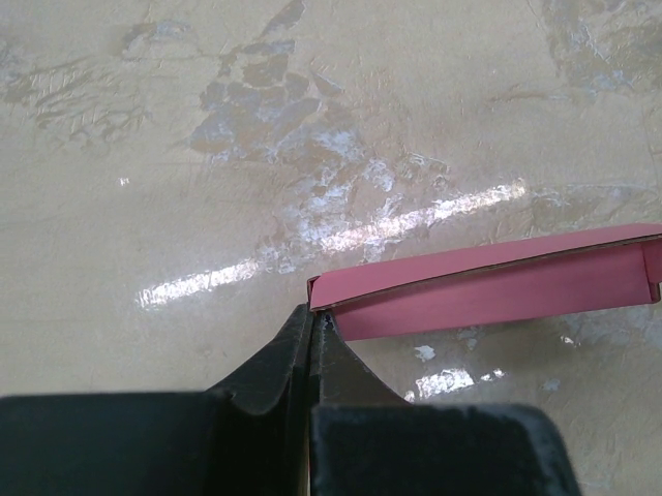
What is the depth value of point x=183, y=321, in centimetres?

23.3

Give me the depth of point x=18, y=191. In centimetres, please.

24.9

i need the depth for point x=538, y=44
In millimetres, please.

241

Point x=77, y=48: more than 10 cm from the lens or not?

Yes

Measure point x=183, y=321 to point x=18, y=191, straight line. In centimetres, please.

13.6

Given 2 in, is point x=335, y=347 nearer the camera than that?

No

